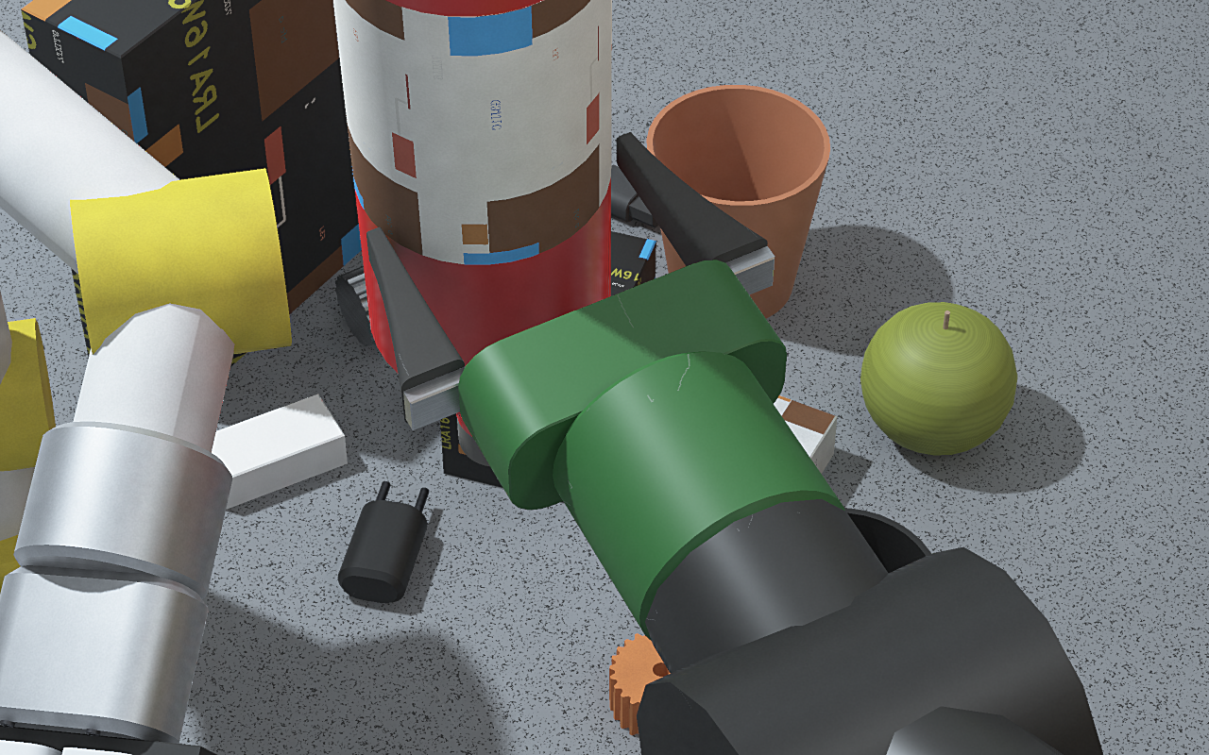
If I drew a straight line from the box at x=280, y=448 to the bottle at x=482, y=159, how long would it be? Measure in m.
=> 0.46 m
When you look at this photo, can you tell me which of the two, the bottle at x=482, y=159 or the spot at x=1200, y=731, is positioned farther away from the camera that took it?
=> The spot at x=1200, y=731
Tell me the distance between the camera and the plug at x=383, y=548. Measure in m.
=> 1.24 m
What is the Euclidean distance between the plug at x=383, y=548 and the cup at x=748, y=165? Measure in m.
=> 0.29 m
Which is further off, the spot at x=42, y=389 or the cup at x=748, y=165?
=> The cup at x=748, y=165
